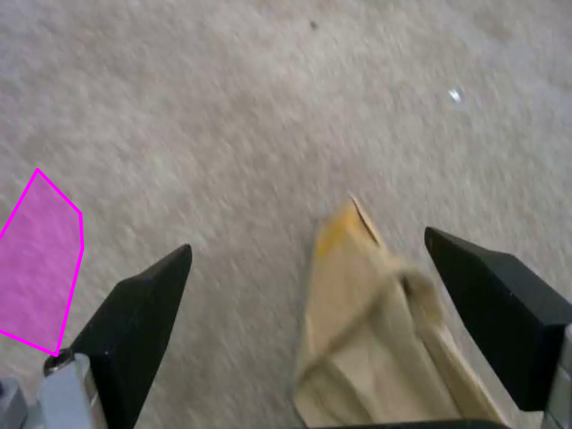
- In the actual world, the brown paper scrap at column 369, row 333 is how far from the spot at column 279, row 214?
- 8.4 centimeters
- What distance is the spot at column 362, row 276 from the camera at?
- 12.2 centimeters
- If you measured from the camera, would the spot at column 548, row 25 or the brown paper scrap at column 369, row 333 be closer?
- the brown paper scrap at column 369, row 333
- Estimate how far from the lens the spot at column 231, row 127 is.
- 21.0 centimeters
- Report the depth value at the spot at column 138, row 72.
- 21.8 centimeters
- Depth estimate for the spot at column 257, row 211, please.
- 18.2 centimeters
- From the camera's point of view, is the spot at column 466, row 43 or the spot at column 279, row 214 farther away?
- the spot at column 466, row 43
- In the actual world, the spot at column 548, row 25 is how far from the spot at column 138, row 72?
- 53.6 centimeters
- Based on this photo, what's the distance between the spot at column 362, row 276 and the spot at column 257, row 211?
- 8.0 centimeters
